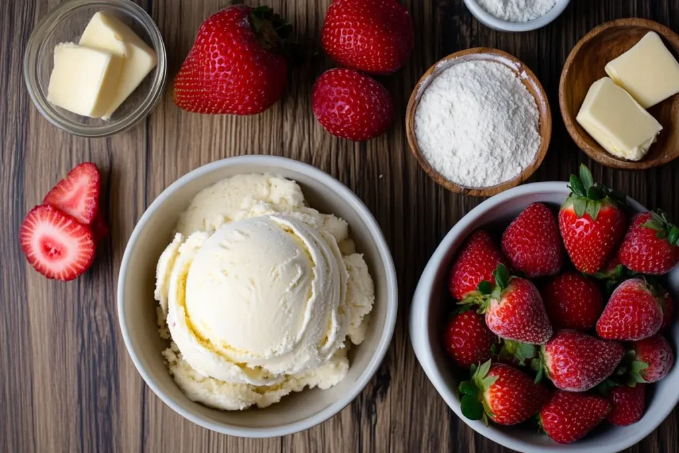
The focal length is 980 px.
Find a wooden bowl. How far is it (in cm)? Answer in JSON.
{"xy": [525, 80], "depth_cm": 46.0}
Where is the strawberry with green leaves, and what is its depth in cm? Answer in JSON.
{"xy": [235, 63], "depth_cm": 44.2}
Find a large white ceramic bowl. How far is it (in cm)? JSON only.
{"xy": [146, 314], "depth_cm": 44.8}
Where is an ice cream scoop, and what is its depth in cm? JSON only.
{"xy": [258, 300], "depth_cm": 41.2}
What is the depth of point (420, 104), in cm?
45.9
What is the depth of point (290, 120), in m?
0.474
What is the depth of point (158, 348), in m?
0.449
